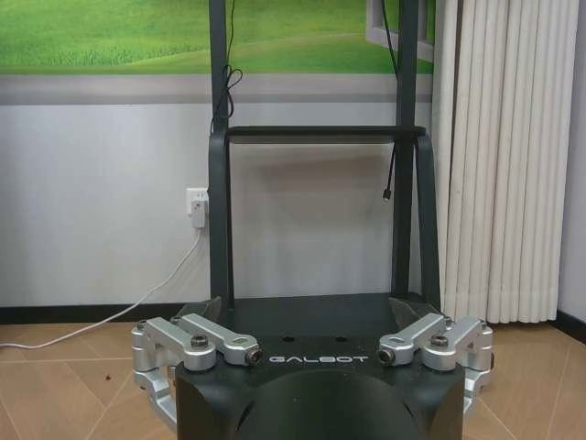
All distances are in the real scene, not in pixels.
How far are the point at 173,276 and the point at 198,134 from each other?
462mm

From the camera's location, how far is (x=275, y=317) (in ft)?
3.282

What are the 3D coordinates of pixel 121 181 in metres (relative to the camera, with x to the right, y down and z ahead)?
(-0.519, -0.131, 1.113)

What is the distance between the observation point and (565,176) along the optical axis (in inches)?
40.37

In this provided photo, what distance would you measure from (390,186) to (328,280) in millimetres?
366

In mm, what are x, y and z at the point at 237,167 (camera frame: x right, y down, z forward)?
(-158, -175, 1123)

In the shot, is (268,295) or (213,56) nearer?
(213,56)

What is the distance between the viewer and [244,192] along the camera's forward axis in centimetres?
113.7

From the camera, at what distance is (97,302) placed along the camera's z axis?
1169mm

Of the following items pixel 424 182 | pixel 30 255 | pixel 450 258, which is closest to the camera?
pixel 424 182

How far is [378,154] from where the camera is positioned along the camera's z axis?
113.9 centimetres

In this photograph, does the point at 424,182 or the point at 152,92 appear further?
the point at 152,92

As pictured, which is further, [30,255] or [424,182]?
[30,255]

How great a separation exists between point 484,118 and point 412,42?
0.953 ft

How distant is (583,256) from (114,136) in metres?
1.423

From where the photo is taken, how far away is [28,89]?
1058mm

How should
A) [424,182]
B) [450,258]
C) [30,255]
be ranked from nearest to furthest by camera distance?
[424,182] → [450,258] → [30,255]

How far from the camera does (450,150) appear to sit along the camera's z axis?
101.2 cm

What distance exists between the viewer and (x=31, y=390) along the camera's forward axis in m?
0.825

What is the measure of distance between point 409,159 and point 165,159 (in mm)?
735

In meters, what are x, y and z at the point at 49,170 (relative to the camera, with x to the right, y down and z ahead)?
(-0.734, -0.161, 1.097)

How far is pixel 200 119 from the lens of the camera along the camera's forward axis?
1.096 metres

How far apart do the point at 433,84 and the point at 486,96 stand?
15.4 centimetres
